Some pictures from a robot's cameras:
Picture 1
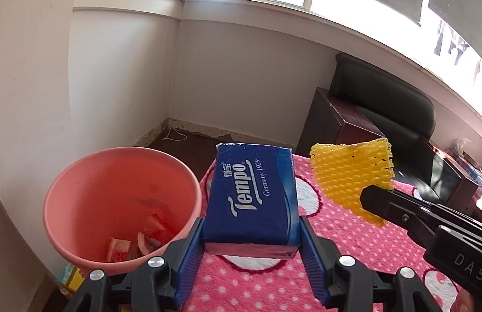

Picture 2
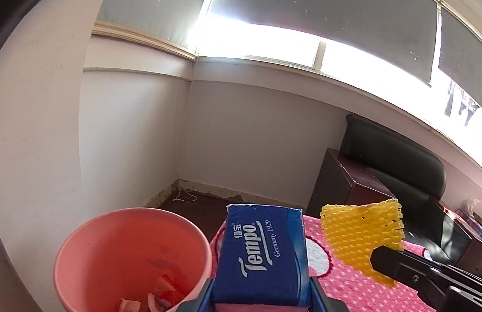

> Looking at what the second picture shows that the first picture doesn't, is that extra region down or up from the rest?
up
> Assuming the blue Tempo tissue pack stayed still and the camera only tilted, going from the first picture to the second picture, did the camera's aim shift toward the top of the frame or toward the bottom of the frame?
toward the top of the frame
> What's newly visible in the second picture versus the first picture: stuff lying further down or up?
up
